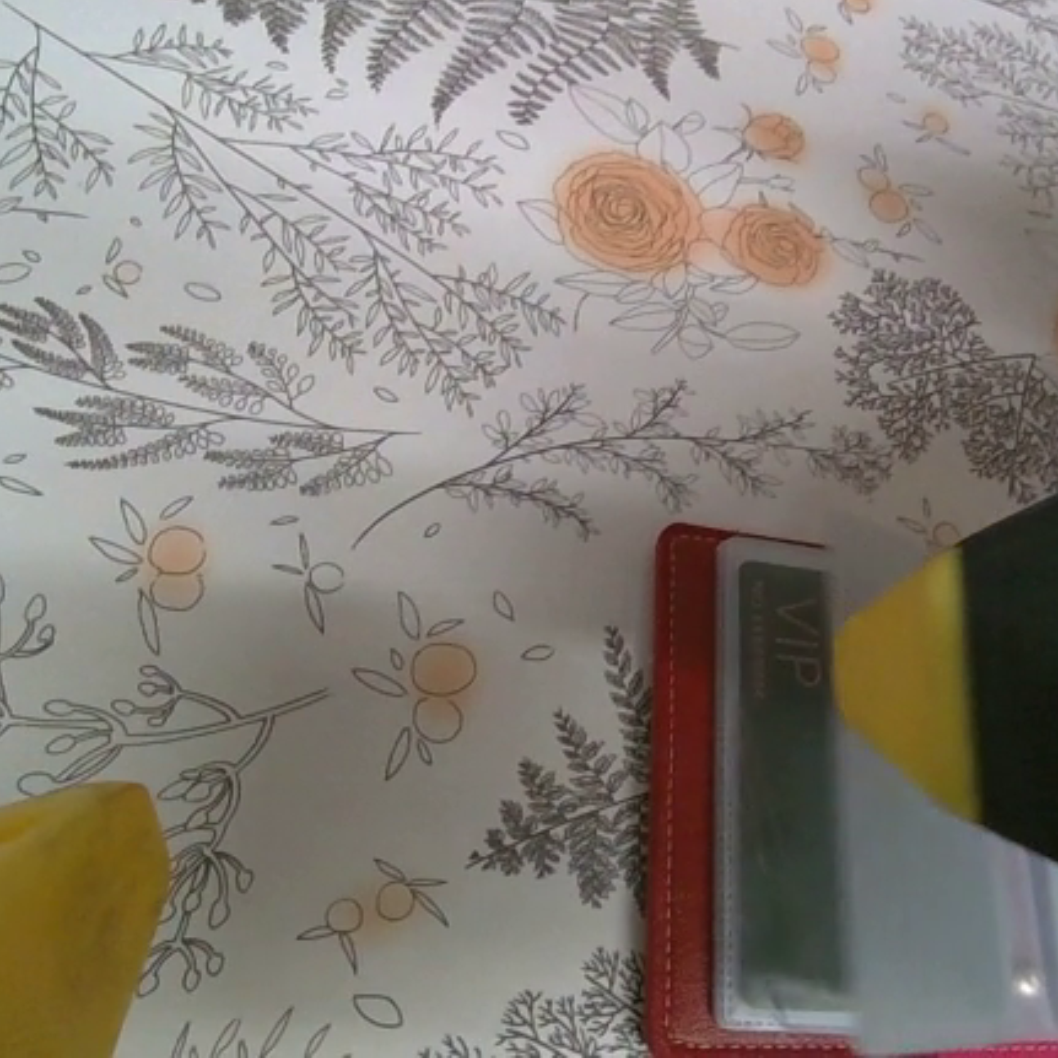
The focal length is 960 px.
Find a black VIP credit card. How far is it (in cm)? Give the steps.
Position in the image: (781, 786)
Edges: (724, 787), (834, 783)
Span in the image = sqrt((834 - 724)^2 + (787 - 783)^2) = 110 px
Actual span ≈ 2.3 cm
Depth = focal length * actual span / span in the image = 960 * 2.3 / 110 = 20.1 cm
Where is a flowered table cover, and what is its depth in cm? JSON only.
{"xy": [322, 254], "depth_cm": 22.6}
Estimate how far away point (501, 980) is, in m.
0.172
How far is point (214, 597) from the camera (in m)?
0.188
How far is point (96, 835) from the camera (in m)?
0.083
